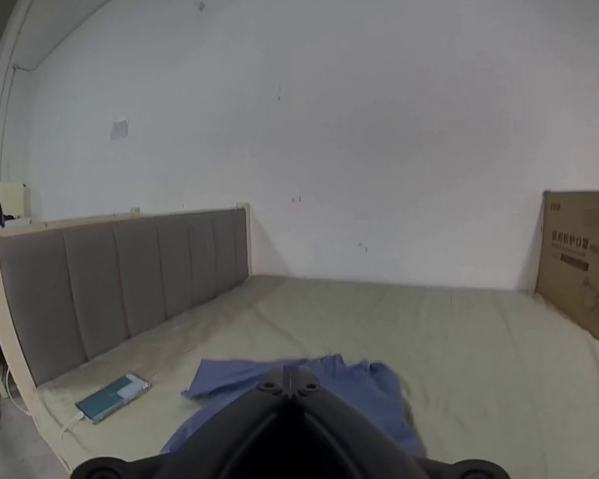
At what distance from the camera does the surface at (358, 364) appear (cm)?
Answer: 54.3 centimetres
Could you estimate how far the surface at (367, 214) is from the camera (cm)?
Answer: 125.4 centimetres
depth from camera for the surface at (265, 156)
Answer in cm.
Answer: 136.2 centimetres
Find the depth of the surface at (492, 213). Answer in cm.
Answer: 107.1 centimetres
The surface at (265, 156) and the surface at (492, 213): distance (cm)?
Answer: 115.1 centimetres
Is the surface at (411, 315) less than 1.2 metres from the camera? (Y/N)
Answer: Y
